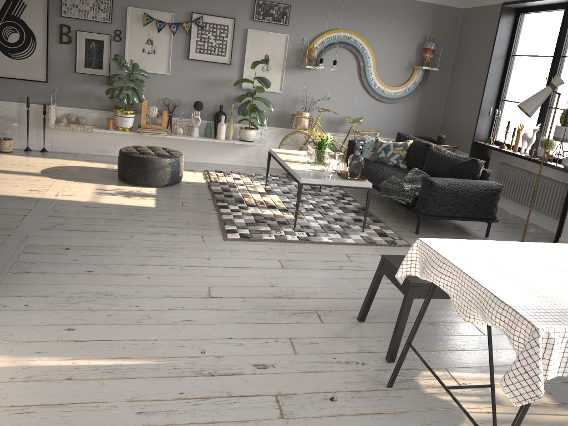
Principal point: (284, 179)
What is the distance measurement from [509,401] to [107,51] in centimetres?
583

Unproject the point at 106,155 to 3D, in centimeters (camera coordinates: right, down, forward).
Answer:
(-239, -32, 662)

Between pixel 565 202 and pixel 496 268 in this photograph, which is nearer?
pixel 496 268

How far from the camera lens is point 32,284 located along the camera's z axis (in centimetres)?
301

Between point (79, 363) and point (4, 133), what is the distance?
180 inches

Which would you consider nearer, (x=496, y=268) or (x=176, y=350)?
(x=496, y=268)

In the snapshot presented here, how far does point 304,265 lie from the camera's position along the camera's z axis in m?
3.82

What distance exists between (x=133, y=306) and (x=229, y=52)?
4502 millimetres

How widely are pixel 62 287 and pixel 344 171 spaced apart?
279cm

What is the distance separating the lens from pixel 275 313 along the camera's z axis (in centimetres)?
305

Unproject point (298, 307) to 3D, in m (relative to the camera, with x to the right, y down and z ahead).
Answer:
(0.09, 0.82, 3.15)

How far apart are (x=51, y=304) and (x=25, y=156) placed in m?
3.83

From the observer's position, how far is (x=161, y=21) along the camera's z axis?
6337 millimetres

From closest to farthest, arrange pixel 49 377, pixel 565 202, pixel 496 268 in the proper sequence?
1. pixel 496 268
2. pixel 49 377
3. pixel 565 202

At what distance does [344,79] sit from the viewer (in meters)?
7.15

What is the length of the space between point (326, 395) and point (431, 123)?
6.01m

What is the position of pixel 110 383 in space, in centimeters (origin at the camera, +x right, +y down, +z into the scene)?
(-79, 93, 223)

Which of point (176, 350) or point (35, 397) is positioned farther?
point (176, 350)

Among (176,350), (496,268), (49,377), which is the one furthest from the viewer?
(176,350)

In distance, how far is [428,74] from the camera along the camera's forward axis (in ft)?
24.2

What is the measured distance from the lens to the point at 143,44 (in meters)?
6.39

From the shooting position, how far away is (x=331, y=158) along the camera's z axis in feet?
15.5

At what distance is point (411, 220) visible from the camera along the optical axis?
5.44 m
